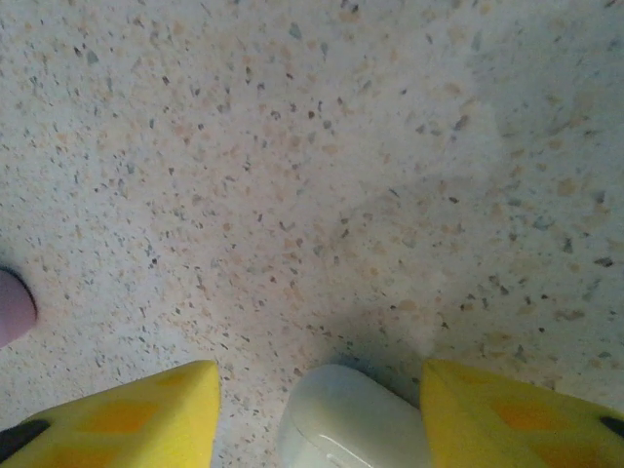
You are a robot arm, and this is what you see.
### Which is at a greater distance from the camera, the surface at (235, 292) or the white case at (346, 419)?
surface at (235, 292)

### Give me the direct distance from the white case at (346, 419) to the surface at (56, 191). Give it in centimetres. Round it. Digits only.
14

### How much farther than the surface at (435, 337) is the surface at (56, 191) from the camera, in centimetres? Round it. Digits only.
6

### Estimate how far from the lens the surface at (367, 417) is. Give it in centimetres. Round it. Digits only.
9

